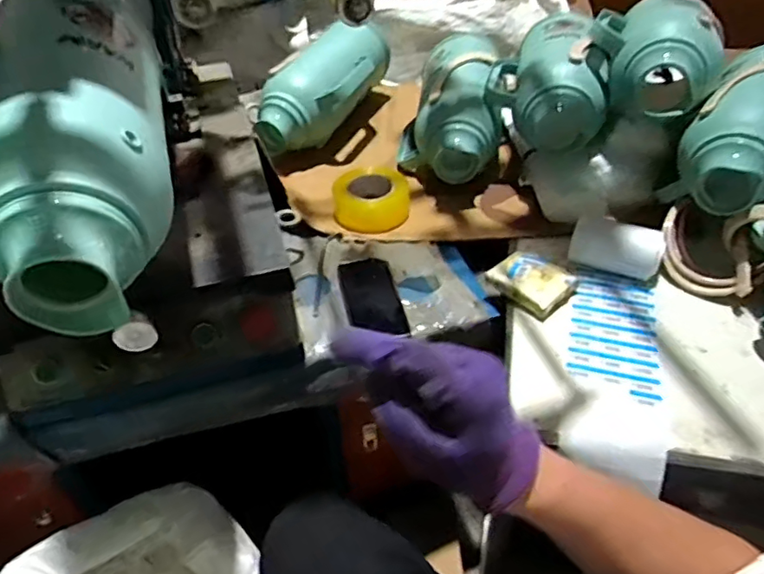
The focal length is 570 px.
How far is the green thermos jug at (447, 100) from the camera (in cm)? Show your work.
Edge pixels: (485, 36), (442, 181)
Real span across the line of sight ≈ 27.9 cm
Span in pixels = √((485 − 442)² + (181 − 36)²) = 151 px
Distance = focal length × real span / span in pixels = 570 × 27.9 / 151 = 105.3 cm
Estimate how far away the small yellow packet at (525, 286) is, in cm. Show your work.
Edge pixels: (504, 259), (564, 304)
Real span across the line of sight ≈ 10.4 cm
Span in pixels = √((564 − 504)² + (304 − 259)²) = 75 px
Distance = focal length × real span / span in pixels = 570 × 10.4 / 75 = 79.0 cm
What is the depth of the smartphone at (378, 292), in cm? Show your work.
Edge pixels: (370, 258), (392, 334)
Real span across the line of sight ≈ 11.5 cm
Span in pixels = √((392 − 370)² + (334 − 258)²) = 79 px
Distance = focal length × real span / span in pixels = 570 × 11.5 / 79 = 83.0 cm
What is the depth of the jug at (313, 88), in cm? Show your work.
Edge pixels: (261, 142), (382, 36)
Real span across the line of sight ≈ 31.6 cm
Span in pixels = √((382 − 261)² + (142 − 36)²) = 161 px
Distance = focal length × real span / span in pixels = 570 × 31.6 / 161 = 111.9 cm
